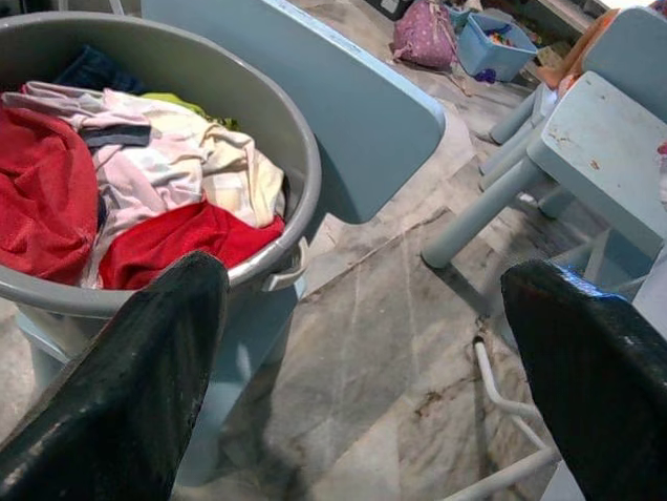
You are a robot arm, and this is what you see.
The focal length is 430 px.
Is the spot at pixel (559, 251) or the white tube at (508, 404) the nearer one?
the white tube at (508, 404)
The spot at pixel (283, 60) or the spot at pixel (99, 190), which one's closer?
the spot at pixel (99, 190)
How far off is the spot at pixel (173, 324) from whoever took this picture? (Unit: centimeters)
about 6.9 centimetres
Is it the case that the spot at pixel (274, 252) is closer to the camera than the spot at pixel (641, 102)?
yes
Give me the depth of the spot at pixel (447, 285). (Unit: centimeters)
about 122.3 centimetres
Based on this photo, what's the distance between the spot at pixel (274, 252) and the white tube at (508, 404)? (Unit: centimeters)
about 70.1 centimetres
